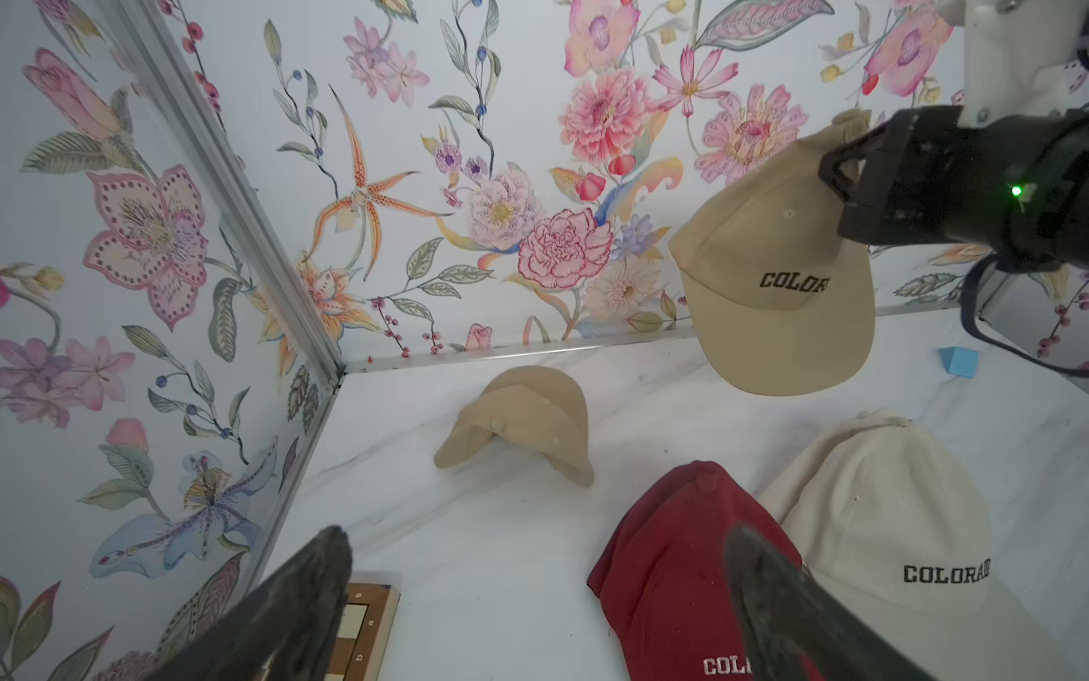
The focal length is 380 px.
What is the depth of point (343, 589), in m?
0.094
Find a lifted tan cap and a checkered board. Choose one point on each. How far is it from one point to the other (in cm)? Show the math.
Lifted tan cap: at (772, 330), depth ≈ 33.7 cm
Checkered board: at (362, 619), depth ≈ 37.4 cm
Gap across the image ≈ 46.3 cm
Depth gap = 37.4 − 33.7 = 3.7 cm
Distance = √(gap across the image² + depth gap²) = √(46.3² + 3.7²) = 46.4 cm
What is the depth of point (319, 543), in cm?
8.5
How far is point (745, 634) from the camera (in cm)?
8.7
